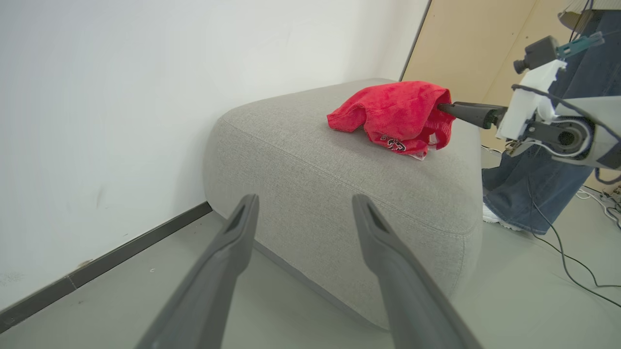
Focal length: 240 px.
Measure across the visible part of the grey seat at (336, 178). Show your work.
Real span ≈ 51.5 cm
Edge pixels: (222, 116), (479, 256)
Span in pixels = sqrt((479 - 222)^2 + (256 - 116)^2) = 293 px
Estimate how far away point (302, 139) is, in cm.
42.3
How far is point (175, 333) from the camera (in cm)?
5.1
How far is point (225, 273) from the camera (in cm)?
7.2
